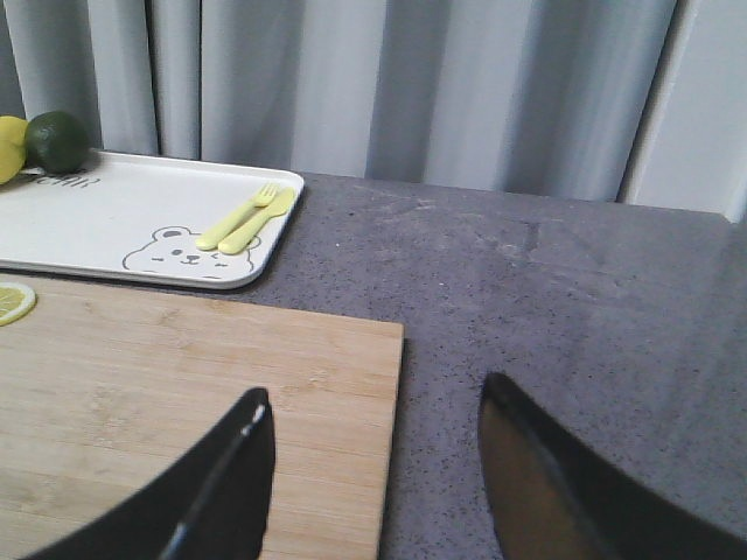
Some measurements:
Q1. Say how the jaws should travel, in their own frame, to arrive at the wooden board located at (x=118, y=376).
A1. left by 16.4 centimeters, down by 12.2 centimeters, forward by 21.9 centimeters

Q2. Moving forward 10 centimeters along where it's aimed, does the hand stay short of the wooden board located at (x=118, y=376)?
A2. yes

